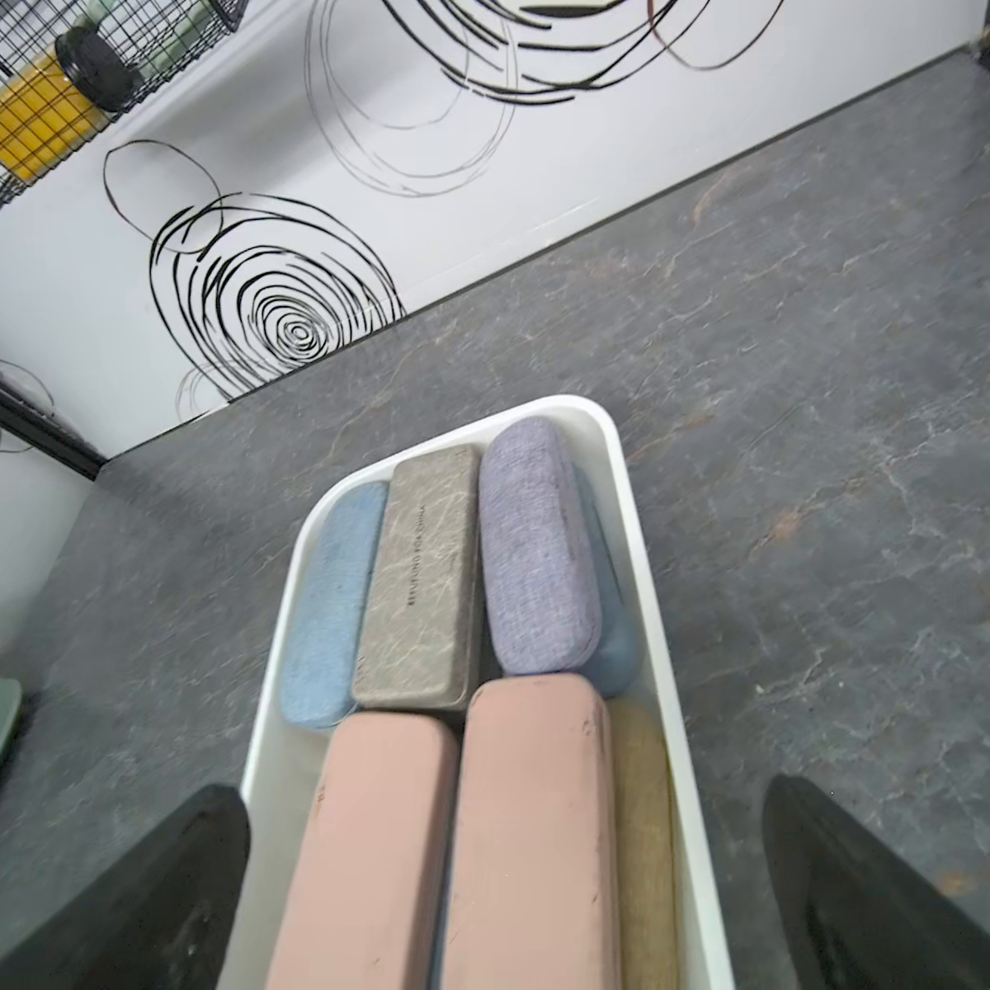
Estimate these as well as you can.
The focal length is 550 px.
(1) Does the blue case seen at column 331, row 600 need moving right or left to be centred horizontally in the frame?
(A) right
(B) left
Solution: A
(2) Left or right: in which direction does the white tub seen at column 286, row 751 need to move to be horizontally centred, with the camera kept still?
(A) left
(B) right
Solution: B
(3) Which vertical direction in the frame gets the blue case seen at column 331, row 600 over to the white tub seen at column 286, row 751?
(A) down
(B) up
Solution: A
